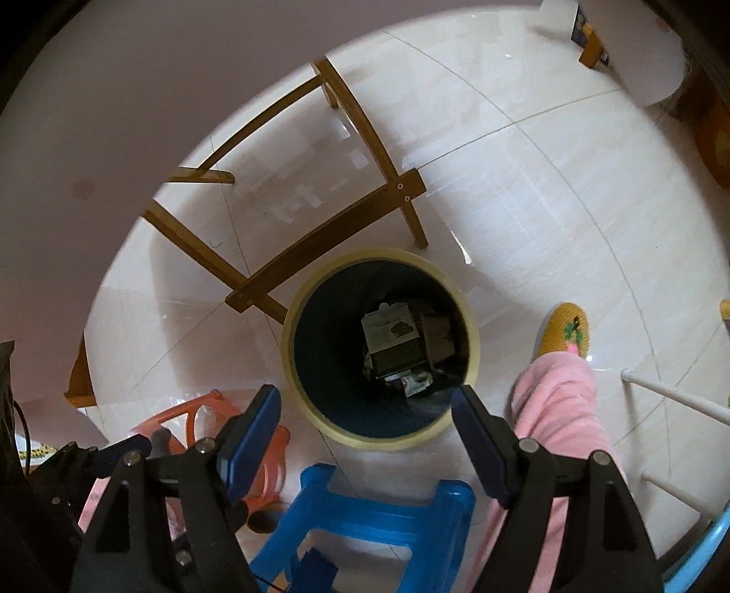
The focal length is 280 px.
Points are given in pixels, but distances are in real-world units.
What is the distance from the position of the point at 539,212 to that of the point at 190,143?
0.60 m

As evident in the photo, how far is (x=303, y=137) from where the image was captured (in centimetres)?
65.5

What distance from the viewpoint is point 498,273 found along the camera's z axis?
494 millimetres

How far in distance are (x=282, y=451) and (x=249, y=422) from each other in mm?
609

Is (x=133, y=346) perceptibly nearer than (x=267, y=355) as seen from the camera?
No

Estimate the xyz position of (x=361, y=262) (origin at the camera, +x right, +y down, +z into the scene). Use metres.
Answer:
(-0.007, -0.061, 0.327)

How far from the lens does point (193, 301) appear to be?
72.4 centimetres

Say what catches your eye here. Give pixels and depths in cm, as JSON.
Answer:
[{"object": "folded paper carton", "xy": [389, 335], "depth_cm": 41.6}, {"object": "blue plastic stool", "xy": [366, 521], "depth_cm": 38.5}, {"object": "orange stool", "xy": [210, 424], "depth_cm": 64.0}]

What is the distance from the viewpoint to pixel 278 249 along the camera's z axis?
0.65 meters

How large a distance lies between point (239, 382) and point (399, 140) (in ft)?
2.37

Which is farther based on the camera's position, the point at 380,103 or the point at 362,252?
the point at 380,103

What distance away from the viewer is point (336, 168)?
620 millimetres

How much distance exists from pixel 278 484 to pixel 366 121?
78.3cm

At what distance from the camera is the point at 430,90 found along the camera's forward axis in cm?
55.1

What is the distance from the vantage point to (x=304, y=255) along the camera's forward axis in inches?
17.71

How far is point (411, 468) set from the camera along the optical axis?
1.704 ft

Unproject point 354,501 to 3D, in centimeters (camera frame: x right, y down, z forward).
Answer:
(-2.3, 35.0, 43.4)

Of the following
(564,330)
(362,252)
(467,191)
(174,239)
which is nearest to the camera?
(362,252)
